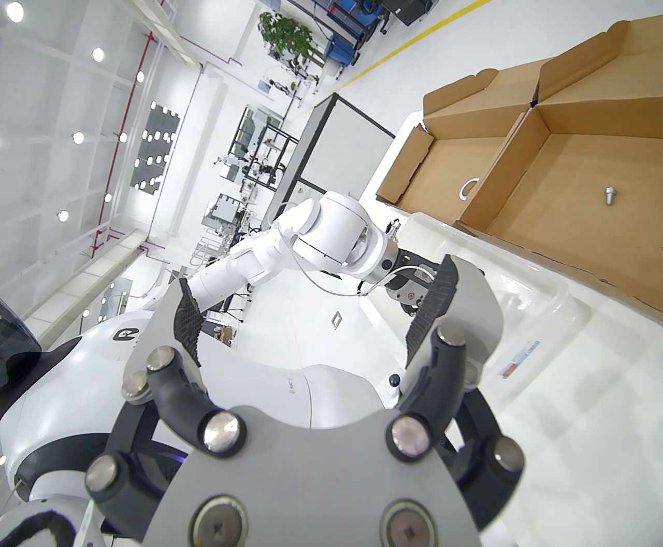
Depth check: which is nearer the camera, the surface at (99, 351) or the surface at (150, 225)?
surface at (99, 351)
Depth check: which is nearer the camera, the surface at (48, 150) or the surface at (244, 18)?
surface at (48, 150)
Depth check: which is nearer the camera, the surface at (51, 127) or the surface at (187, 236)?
surface at (51, 127)
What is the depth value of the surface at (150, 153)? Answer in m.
5.29
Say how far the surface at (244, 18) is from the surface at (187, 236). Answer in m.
4.56
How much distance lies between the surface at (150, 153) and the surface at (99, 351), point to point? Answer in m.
6.46
